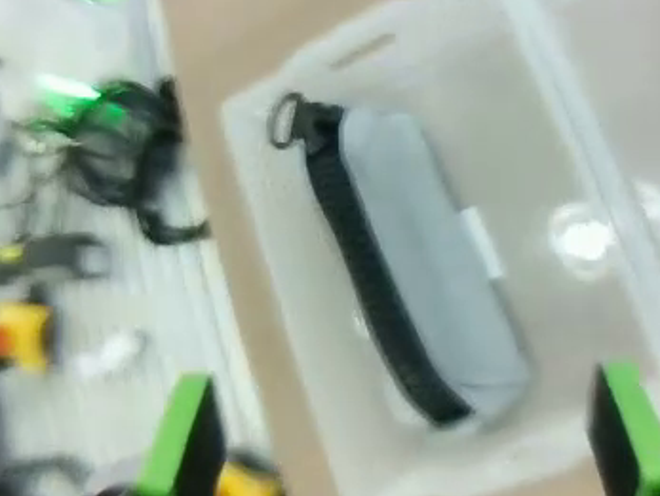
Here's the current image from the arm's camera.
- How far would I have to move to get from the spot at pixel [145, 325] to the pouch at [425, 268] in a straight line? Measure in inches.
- 17.3 inches
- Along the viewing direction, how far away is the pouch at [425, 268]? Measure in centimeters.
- 43.8 centimeters
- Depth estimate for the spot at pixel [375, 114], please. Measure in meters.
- 0.426 meters
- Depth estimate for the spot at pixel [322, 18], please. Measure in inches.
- 20.7 inches
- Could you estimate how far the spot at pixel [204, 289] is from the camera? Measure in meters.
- 0.734 meters
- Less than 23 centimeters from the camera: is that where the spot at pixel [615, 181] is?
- No
